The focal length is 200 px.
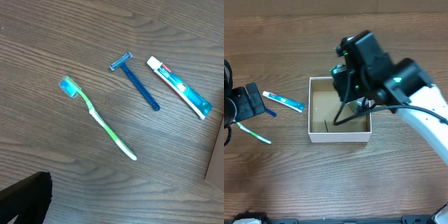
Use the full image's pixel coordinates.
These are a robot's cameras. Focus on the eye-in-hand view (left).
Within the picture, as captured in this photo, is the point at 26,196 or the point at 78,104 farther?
the point at 78,104

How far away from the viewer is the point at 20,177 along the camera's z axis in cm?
36.8

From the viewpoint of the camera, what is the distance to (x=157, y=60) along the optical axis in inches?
13.52

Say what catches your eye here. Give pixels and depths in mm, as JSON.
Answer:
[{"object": "toothbrush", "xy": [99, 121], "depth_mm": 353}]

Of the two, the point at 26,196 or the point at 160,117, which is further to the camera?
the point at 160,117

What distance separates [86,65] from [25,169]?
20.5 cm

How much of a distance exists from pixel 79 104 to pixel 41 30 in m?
0.148

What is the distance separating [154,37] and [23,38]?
229mm

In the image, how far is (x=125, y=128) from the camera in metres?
0.360

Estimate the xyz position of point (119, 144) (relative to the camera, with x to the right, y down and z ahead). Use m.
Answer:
(0.014, 0.055, 0.348)

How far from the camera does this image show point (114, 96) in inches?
14.36

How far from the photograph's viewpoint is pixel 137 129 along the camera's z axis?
359 millimetres

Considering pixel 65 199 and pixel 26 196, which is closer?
pixel 26 196

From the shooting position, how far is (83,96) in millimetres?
358

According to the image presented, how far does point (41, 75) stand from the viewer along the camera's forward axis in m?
0.376

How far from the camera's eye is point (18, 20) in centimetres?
38.5

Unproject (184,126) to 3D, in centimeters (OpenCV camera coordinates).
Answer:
(13.2, 2.6, 35.3)

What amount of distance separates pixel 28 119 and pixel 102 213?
204 mm
